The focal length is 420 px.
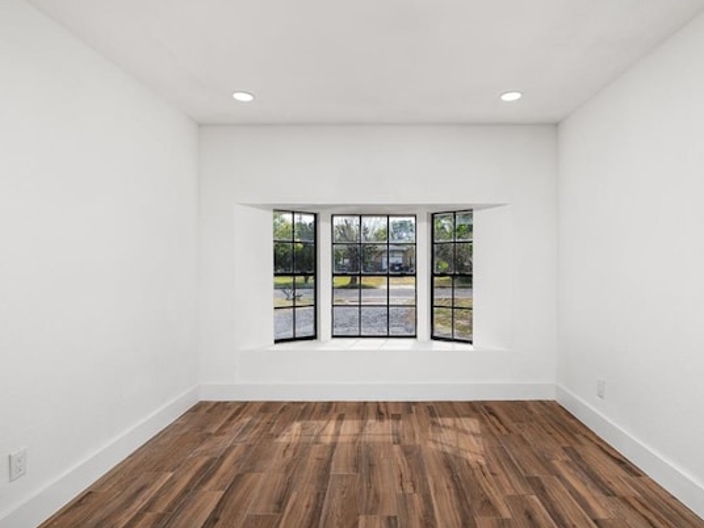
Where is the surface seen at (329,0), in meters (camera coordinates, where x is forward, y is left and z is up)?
(1.95, 0.10, 1.21)

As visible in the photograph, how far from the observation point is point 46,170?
2.12m

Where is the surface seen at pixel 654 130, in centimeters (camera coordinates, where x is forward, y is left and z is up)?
(227, -170, 75)

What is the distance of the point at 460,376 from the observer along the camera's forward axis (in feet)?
12.1

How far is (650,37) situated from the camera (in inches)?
85.3

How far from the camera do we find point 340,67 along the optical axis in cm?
260

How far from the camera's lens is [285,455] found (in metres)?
2.69

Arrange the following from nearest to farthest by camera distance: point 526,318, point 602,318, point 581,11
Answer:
point 581,11 < point 602,318 < point 526,318

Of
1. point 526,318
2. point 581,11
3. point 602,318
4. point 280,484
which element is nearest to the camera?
point 581,11

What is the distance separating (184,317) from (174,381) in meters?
0.50

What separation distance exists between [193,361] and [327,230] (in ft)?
5.79

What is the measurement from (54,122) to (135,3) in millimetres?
703

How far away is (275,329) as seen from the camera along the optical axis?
419cm

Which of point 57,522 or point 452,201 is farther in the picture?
point 452,201

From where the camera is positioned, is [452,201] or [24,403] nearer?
[24,403]

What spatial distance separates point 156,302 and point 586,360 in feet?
10.4

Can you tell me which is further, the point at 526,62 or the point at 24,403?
the point at 526,62

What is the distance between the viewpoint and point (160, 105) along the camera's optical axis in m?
3.13

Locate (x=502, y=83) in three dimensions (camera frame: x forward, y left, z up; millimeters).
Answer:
(2780, -1010, 1210)

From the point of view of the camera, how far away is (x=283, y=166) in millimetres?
3736

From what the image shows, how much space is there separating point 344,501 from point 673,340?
190cm

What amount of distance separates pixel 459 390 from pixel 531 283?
1.14 metres

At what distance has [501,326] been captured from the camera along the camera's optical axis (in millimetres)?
3730
